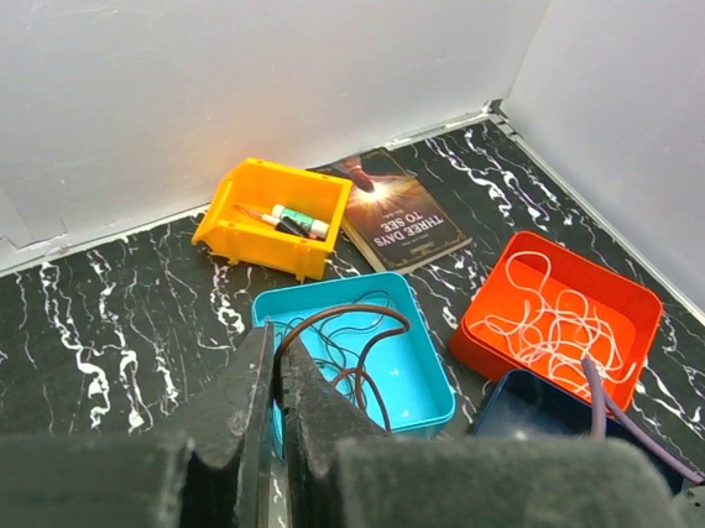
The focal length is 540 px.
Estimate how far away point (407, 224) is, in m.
0.733
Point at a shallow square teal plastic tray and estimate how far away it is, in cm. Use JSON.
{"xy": [405, 369], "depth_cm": 61.5}
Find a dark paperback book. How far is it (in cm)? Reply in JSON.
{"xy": [401, 230], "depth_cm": 72.6}
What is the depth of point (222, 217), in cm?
70.3
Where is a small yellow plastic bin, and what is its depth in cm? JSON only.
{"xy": [262, 184], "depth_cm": 71.8}
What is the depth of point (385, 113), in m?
0.810
